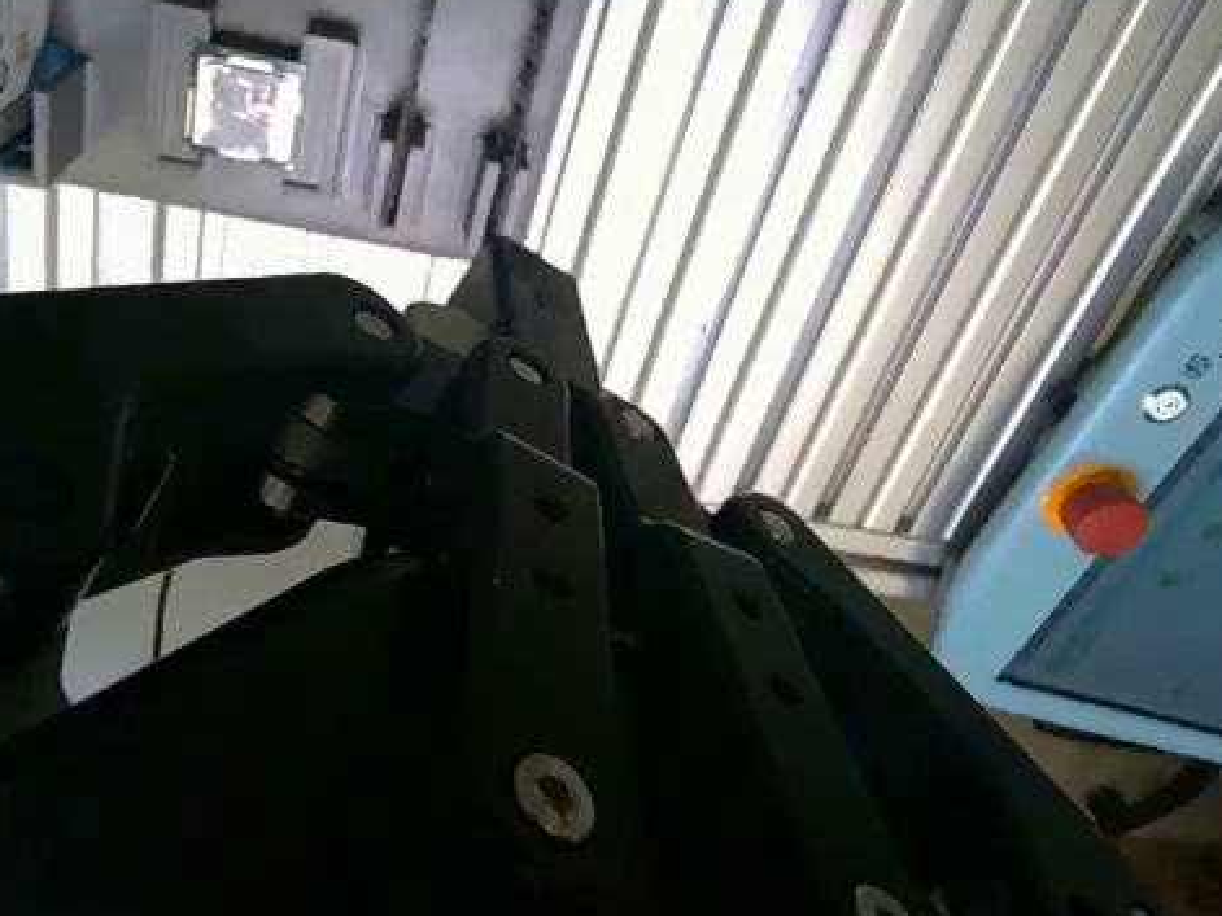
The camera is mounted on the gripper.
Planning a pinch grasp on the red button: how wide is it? 3.0 cm
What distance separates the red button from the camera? 39.4 cm
